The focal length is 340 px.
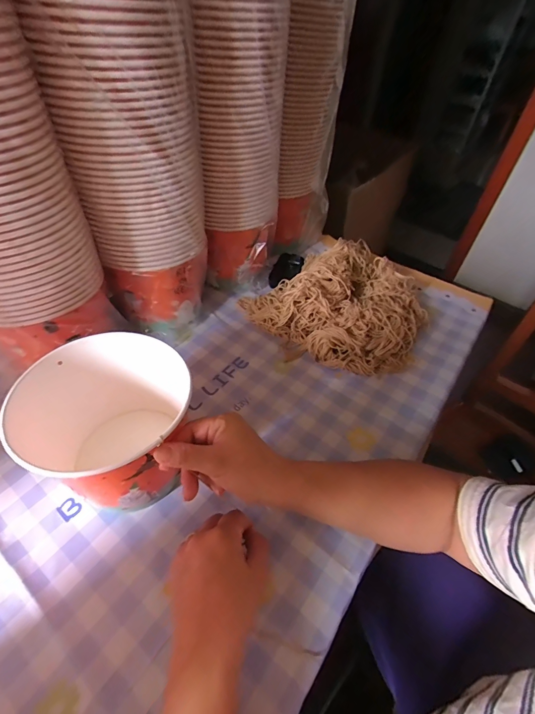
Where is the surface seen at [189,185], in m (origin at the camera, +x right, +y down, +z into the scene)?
(-0.098, -0.214, 0.424)

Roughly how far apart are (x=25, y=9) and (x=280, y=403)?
0.454 meters

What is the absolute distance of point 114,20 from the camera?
0.286 metres

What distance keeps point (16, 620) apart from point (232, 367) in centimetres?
35.7

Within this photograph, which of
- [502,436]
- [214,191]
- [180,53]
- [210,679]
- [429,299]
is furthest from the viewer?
[502,436]

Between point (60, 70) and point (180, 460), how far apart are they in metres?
0.359

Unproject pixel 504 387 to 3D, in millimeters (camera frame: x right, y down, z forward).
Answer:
(594, 75, 852)

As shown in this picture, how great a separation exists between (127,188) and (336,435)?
0.395m

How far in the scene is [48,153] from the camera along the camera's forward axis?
323 mm

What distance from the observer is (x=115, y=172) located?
0.370 metres

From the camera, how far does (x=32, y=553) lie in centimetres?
34.3

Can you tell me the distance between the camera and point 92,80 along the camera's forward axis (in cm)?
30.7

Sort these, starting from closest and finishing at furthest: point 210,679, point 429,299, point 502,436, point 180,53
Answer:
1. point 210,679
2. point 180,53
3. point 429,299
4. point 502,436

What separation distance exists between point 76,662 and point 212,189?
21.62 inches

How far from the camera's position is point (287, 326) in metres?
0.576

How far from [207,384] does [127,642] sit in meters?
0.293

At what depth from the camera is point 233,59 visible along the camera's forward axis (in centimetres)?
39.4

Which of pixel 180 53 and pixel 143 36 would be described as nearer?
pixel 143 36

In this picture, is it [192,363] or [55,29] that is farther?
[192,363]

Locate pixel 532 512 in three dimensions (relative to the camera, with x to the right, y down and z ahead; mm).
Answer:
(216, 126, 276)

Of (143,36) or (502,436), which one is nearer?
(143,36)

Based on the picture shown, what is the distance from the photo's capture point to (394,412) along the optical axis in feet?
1.598

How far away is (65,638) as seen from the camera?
300mm
